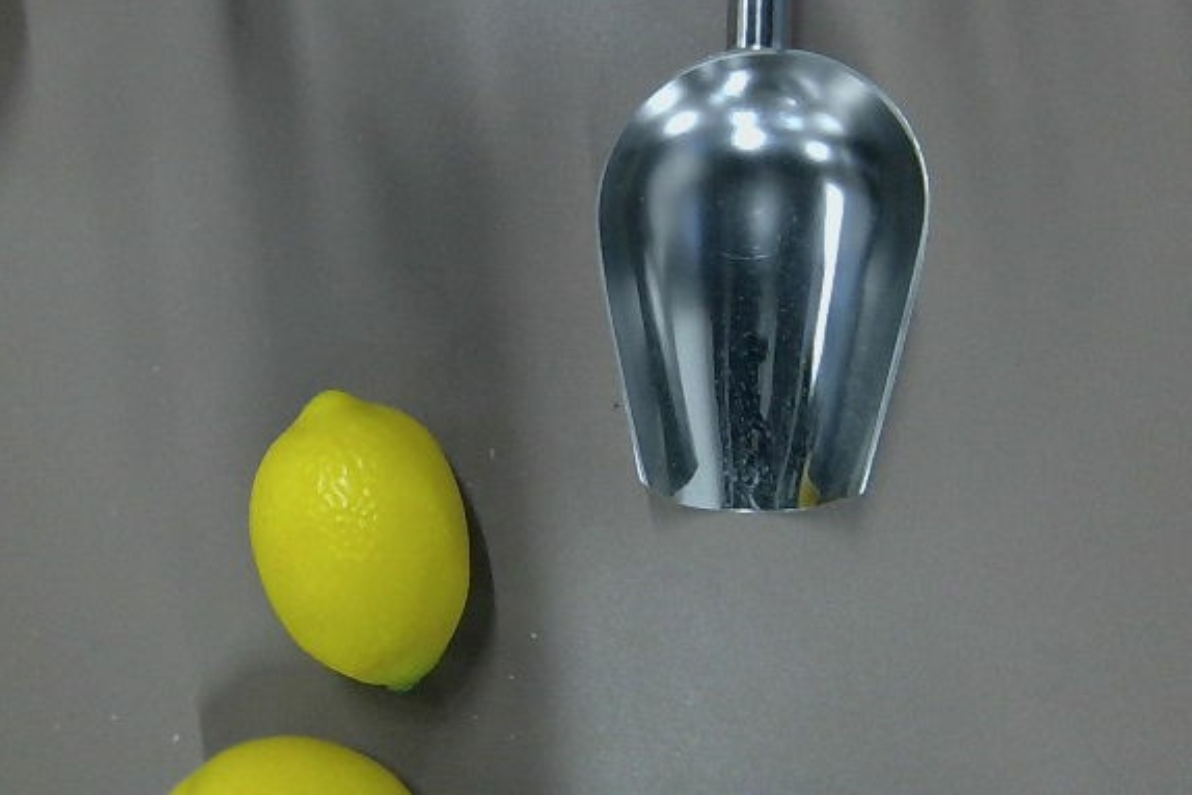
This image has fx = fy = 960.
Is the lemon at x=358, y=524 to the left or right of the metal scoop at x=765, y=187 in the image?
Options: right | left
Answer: left
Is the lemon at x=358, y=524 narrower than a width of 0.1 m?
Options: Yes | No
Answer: Yes
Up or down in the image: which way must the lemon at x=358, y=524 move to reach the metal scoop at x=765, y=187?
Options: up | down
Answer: up
